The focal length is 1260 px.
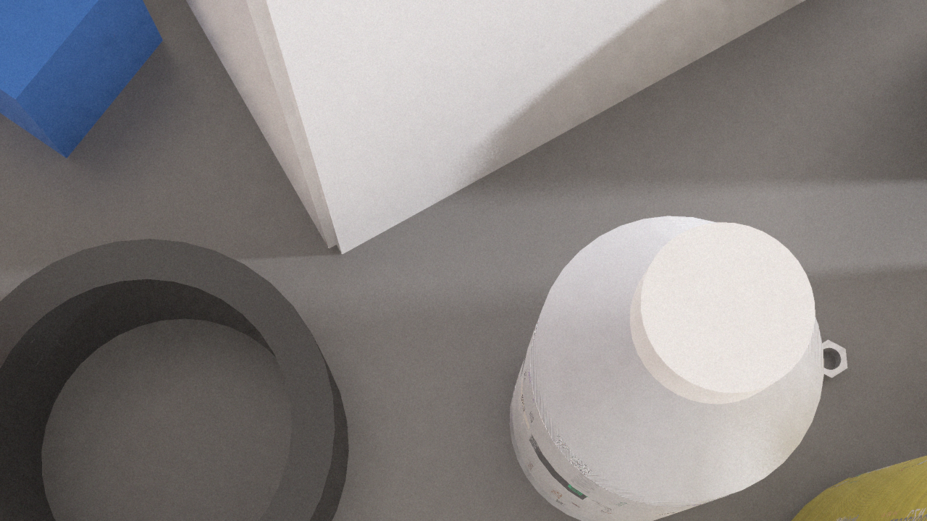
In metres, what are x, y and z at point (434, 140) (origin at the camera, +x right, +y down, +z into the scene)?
(-0.007, -0.031, 0.324)

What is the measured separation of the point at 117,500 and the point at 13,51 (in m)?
0.13

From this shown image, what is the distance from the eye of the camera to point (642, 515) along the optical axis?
0.30 meters

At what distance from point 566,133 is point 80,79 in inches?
5.62

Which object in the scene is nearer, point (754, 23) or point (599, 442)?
point (599, 442)

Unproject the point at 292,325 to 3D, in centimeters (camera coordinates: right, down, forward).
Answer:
(-4.3, 1.6, 31.7)

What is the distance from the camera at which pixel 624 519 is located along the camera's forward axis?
319 mm

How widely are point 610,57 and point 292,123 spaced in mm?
105

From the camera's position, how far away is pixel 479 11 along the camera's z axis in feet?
0.87

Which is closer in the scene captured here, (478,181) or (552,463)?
(552,463)

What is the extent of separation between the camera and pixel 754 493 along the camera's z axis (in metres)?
0.36

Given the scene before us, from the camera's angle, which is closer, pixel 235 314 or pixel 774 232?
pixel 235 314

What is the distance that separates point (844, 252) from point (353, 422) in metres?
0.15

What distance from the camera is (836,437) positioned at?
360mm

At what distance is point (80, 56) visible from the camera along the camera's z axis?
0.35m

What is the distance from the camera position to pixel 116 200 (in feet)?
1.23

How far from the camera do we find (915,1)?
395mm
